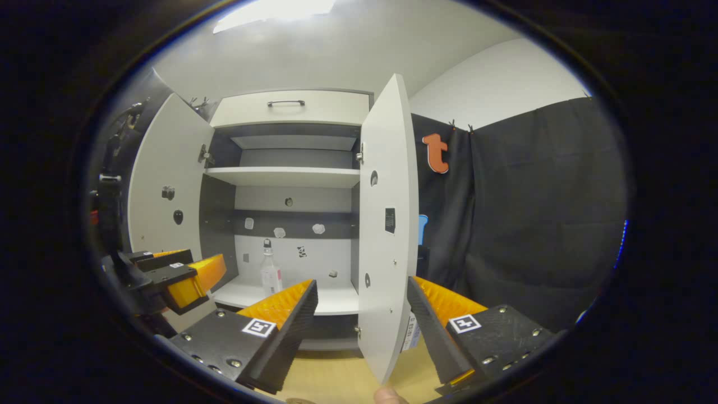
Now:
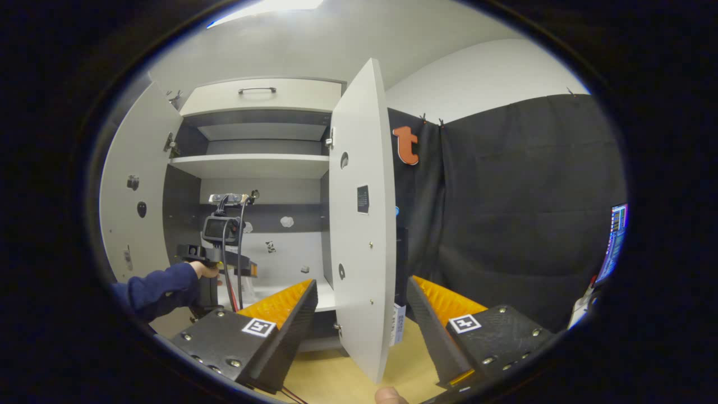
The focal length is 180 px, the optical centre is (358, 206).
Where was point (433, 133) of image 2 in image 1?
[463, 140]
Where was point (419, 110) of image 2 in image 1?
[448, 116]
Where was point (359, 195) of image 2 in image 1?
[387, 216]
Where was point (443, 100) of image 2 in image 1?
[470, 105]
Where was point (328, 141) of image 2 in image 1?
[359, 156]
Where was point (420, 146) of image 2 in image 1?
[450, 154]
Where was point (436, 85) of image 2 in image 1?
[462, 89]
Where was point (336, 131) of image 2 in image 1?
[366, 147]
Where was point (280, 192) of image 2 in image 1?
[313, 200]
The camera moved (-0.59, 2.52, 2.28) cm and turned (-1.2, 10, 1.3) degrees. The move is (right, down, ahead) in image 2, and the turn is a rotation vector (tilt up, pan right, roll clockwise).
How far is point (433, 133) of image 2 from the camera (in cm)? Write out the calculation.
Match in image 1: (463, 140)
Lens distortion: too large to triangulate
Depth ≈ 105.5 cm
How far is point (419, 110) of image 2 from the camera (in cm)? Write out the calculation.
Match in image 1: (448, 116)
Lens distortion: too large to triangulate
Depth ≈ 129.2 cm
